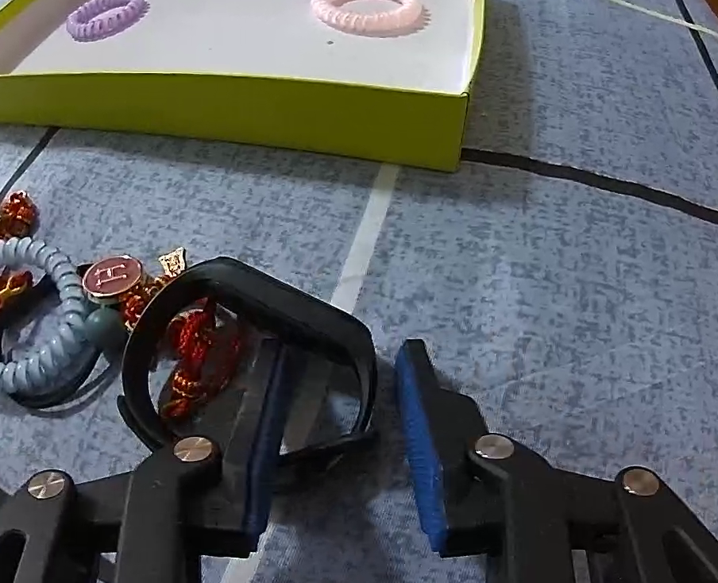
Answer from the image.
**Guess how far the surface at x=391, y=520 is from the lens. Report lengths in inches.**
About 4.3 inches from the camera.

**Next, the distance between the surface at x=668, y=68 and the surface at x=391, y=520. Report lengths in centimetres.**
About 24.0 centimetres, straight-line.

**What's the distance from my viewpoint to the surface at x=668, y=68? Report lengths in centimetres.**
The depth is 19.5 centimetres.

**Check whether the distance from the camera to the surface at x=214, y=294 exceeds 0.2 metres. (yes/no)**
No

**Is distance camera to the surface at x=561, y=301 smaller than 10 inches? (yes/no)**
Yes

